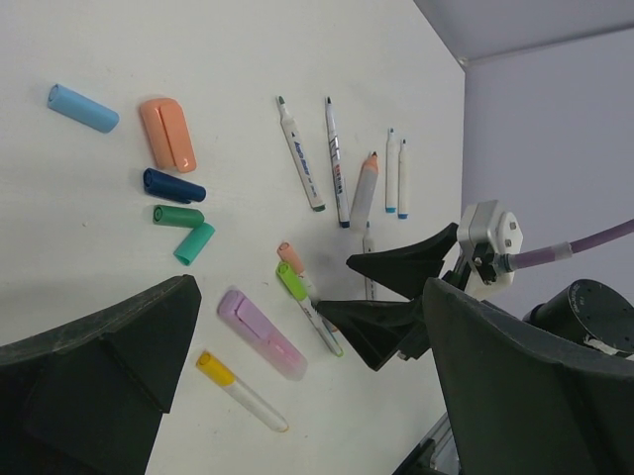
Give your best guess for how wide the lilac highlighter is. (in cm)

2.3

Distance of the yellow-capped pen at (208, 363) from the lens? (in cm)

26.9

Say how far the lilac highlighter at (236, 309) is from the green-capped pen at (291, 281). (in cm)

7.1

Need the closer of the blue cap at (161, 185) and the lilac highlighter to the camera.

blue cap

